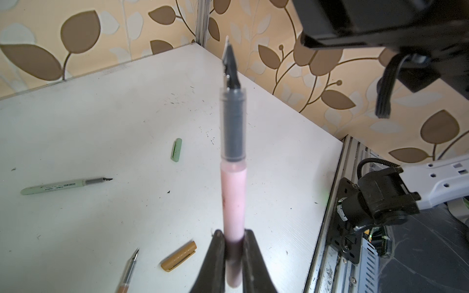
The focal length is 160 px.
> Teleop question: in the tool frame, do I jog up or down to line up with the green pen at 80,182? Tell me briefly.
Go down.
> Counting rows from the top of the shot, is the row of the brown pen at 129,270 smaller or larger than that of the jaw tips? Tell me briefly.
The row number is larger for the brown pen at 129,270.
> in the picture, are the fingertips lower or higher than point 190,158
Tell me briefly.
In the picture, the fingertips appear lower than point 190,158.
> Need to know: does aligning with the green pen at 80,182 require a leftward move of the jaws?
Yes
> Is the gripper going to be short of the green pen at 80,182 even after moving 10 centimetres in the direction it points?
Yes
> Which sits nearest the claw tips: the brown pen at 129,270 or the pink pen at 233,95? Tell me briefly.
Go with the pink pen.
